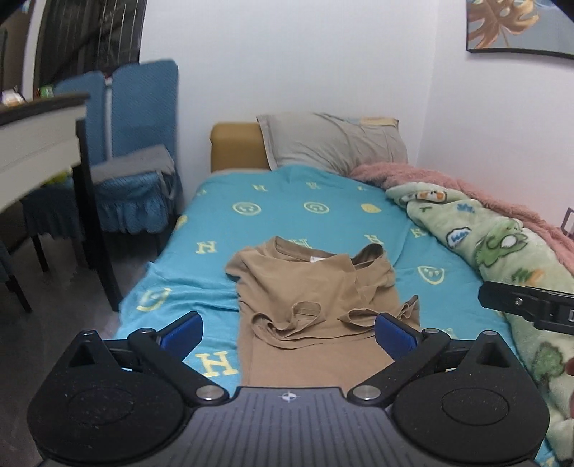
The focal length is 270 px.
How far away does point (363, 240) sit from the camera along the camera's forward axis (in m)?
0.647

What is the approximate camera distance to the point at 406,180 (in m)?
0.866

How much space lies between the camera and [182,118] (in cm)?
112.0

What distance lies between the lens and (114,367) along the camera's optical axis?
61 mm

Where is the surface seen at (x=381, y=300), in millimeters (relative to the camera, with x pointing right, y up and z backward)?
(151, -81, -424)

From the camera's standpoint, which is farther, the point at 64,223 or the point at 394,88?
the point at 394,88

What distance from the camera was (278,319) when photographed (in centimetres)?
37.5

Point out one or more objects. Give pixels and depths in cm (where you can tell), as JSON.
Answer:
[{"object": "pink throw", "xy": [418, 173], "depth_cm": 86.7}, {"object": "yellow headboard", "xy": [237, 147], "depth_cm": 107.5}, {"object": "turquoise bed sheet", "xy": [305, 201], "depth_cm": 81.1}, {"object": "white table", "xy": [36, 137]}, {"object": "grey pillow", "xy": [334, 144], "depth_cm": 105.5}, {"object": "tan T-shirt", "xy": [316, 298], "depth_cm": 41.0}]

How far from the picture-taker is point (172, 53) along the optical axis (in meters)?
0.928

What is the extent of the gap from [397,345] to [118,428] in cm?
10.9

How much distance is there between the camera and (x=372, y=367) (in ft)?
1.019

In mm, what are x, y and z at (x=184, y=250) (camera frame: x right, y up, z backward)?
(-222, 1, -530)

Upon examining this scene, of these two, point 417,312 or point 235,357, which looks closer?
point 235,357

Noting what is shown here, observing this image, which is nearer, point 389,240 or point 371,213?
point 389,240

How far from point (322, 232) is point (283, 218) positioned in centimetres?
11.5

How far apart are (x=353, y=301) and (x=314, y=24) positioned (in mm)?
1273

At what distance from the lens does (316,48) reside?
1.003 m

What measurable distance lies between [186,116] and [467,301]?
1.336 meters
